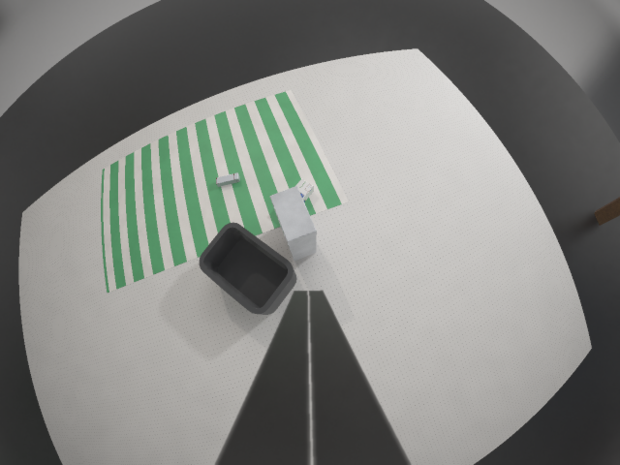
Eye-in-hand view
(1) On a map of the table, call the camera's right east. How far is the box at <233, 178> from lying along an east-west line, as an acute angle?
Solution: 12°.
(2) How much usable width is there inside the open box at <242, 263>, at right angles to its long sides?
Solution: 3.3 inches.
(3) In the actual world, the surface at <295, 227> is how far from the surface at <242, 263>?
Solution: 6.5 inches.
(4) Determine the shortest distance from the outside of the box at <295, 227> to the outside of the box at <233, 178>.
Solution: 5.3 inches.
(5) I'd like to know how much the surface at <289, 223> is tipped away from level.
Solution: 0°.
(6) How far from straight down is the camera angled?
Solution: 18°.
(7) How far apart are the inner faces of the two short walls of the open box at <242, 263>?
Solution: 5.1 inches.
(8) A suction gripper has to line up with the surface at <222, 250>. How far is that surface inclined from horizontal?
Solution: 90°.
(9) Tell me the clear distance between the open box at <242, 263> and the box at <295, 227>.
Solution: 0.6 inches.
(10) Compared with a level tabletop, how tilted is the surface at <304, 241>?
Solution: 90°.
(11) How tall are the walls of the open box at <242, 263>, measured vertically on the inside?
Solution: 2.8 inches.
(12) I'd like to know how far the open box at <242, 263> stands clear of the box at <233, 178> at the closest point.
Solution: 4.9 inches.
